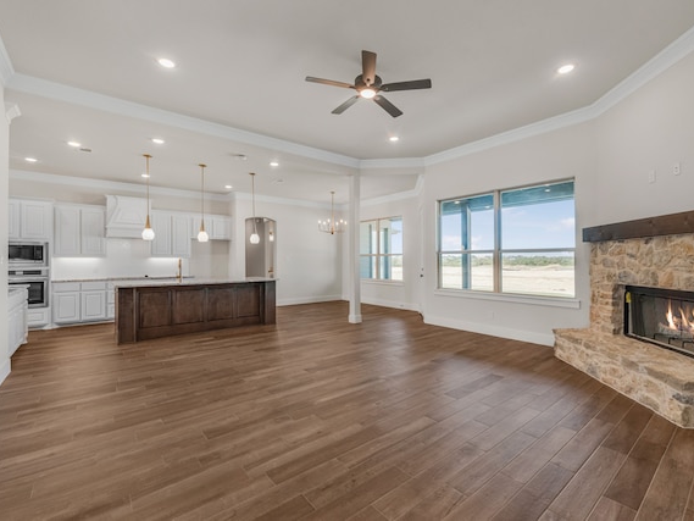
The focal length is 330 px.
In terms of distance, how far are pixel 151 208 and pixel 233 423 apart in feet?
22.6

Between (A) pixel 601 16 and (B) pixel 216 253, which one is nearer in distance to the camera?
(A) pixel 601 16

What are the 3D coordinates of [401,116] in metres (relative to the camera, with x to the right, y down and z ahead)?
(0.75, -1.97, 4.50)

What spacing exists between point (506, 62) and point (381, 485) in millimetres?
3877

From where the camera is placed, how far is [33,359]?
4.27m

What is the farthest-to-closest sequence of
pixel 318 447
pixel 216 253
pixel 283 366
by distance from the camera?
pixel 216 253, pixel 283 366, pixel 318 447

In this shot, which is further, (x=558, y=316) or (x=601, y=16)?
(x=558, y=316)

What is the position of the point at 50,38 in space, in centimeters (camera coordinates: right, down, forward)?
(-266, -199, 293)

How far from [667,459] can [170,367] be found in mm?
4597

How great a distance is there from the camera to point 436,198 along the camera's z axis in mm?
6349

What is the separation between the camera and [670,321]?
3.45 meters

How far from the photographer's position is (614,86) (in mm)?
3854

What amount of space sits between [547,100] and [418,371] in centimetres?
374

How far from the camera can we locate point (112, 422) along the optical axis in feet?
8.57

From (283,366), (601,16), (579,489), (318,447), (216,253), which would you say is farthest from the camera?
(216,253)

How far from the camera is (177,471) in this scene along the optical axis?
6.54 feet

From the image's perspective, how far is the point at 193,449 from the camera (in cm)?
223

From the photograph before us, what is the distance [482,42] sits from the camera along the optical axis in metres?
3.02

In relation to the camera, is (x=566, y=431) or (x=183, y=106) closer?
(x=566, y=431)

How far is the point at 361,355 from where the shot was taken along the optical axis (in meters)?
4.40

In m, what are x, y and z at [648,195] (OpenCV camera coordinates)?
(3.28, -0.70, 3.58)

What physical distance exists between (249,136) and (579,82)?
172 inches

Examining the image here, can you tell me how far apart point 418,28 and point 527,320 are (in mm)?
4253
